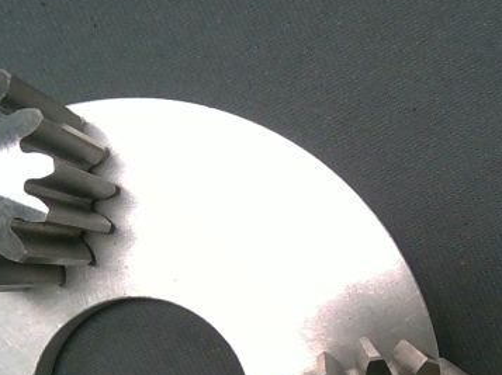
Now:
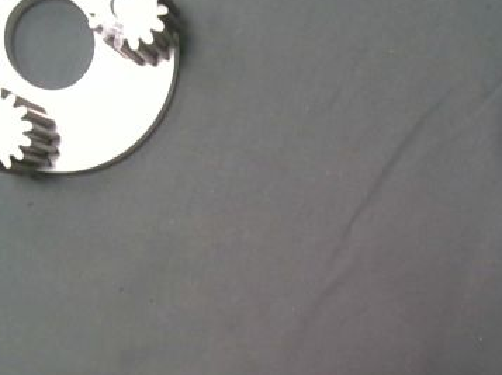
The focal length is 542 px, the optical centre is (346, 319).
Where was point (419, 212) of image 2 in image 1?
out of view
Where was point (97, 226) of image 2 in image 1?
out of view
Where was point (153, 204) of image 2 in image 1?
out of view
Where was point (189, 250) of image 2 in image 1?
out of view
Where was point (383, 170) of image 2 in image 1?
out of view
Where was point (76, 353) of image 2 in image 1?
out of view
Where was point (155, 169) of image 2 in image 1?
out of view
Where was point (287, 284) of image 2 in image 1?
out of view
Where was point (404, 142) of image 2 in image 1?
out of view
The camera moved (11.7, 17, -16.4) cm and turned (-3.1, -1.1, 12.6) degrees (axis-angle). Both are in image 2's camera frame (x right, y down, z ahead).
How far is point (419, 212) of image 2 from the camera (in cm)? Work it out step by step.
In image 1: out of view, so can't triangulate
Estimated depth ≈ 30.8 cm
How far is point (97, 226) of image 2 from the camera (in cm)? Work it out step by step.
In image 1: out of view, so can't triangulate
Estimated depth ≈ 30.2 cm
